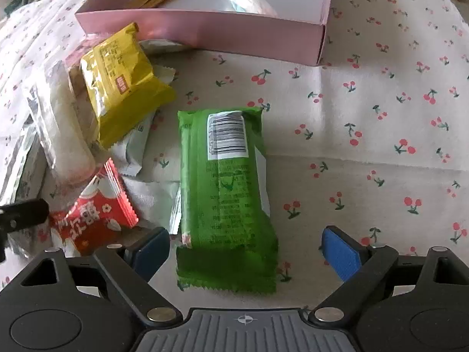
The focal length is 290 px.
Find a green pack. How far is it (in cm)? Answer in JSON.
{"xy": [229, 251], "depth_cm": 13.2}
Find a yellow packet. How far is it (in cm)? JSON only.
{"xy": [123, 87], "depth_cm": 17.9}
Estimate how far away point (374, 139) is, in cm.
19.3
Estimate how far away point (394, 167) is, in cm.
18.2
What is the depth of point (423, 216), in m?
0.163
